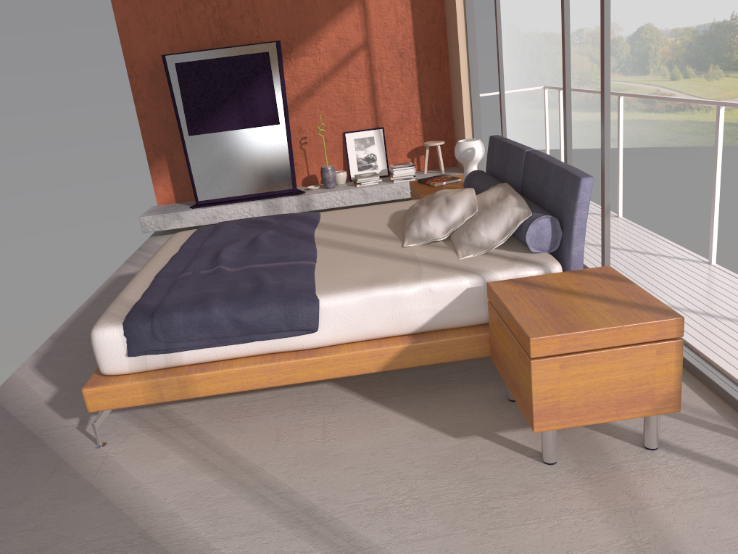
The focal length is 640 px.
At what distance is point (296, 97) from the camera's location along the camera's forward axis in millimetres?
7129

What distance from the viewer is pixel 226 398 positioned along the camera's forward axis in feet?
10.9

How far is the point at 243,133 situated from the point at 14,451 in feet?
14.4

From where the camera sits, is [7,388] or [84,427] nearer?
[84,427]

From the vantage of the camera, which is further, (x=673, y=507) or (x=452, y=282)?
(x=452, y=282)

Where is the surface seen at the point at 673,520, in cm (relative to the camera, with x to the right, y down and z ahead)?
(101, 81, 213)

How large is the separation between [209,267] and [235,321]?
0.68 m

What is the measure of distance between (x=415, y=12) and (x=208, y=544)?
6106mm

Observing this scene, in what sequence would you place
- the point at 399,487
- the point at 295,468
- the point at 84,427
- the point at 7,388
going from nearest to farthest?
the point at 399,487 → the point at 295,468 → the point at 84,427 → the point at 7,388

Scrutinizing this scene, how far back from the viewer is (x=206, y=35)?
22.5ft

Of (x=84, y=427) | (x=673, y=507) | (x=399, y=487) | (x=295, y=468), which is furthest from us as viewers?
(x=84, y=427)

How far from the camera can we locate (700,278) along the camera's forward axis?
389 centimetres

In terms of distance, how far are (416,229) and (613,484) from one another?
1758 mm

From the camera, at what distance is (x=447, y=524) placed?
2242mm

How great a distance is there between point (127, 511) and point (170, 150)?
5390 mm

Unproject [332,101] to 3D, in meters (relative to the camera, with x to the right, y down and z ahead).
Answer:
(-0.41, -1.95, 7.17)

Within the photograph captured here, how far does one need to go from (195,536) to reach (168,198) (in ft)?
18.4

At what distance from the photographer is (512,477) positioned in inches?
96.2

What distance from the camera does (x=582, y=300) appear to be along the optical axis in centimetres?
254

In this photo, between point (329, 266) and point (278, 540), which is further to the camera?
point (329, 266)

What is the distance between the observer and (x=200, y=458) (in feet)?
9.25

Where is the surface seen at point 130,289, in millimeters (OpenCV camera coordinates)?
(-1260, 67, 3392)

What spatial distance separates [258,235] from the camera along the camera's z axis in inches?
155
